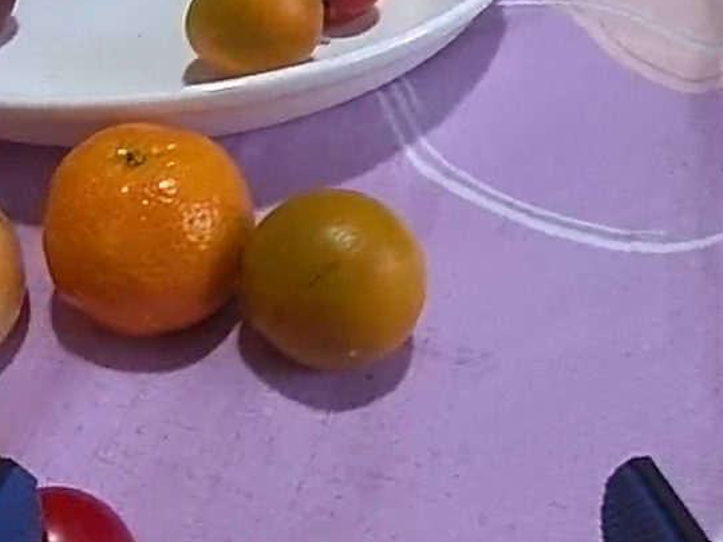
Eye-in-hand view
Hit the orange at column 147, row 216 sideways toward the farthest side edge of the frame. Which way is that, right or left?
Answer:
right
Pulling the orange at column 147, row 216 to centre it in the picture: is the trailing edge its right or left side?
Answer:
left
